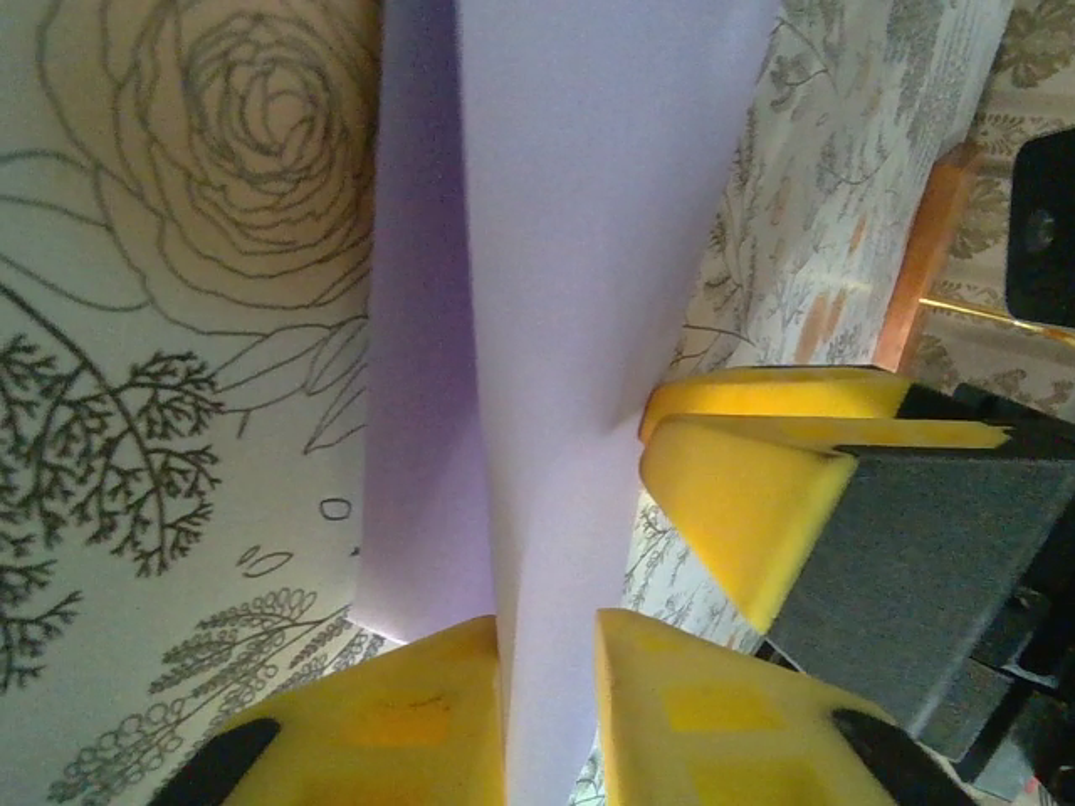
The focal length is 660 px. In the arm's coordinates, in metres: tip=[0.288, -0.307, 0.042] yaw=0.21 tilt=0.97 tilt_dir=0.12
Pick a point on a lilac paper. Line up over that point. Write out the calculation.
Lilac paper: pixel (424, 570)
Going straight down, the gripper lands at: (432, 576)
Offset right in the image ≈ -0.002 m
Offset up in the image ≈ 0.002 m
Image right, in the arm's axes = (cos(yaw), sin(yaw)) = (cos(0.21), sin(0.21)) = (0.978, 0.208)
Image up, in the arm's axes = (-sin(yaw), cos(yaw)) = (-0.208, 0.978)
Move = offset right * image right + offset up * image up = -0.002 * (0.978, 0.208) + 0.002 * (-0.208, 0.978) = (-0.002, 0.002) m
New position = tip + move = (0.288, -0.307) + (-0.002, 0.002) = (0.286, -0.305) m
Distance to move = sqrt((-0.002)^2 + 0.002^2) = 0.003 m
Lined up before the move (within 0.02 m)? 0.003 < 0.02, so yes
